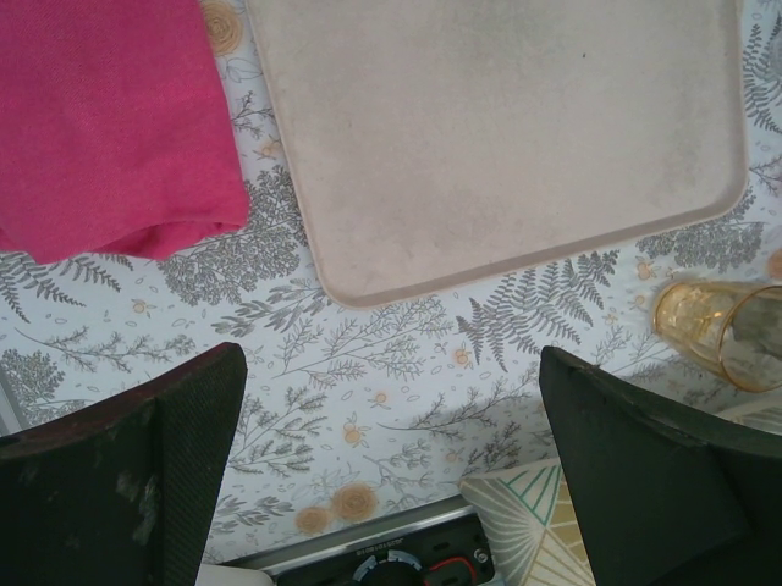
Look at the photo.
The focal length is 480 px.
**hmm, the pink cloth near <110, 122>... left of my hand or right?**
For the pink cloth near <110, 122>, it's left.

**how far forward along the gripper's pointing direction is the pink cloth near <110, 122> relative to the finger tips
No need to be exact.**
Approx. 20 centimetres.

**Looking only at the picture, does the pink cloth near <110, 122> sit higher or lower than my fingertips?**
The pink cloth near <110, 122> is higher in the picture.

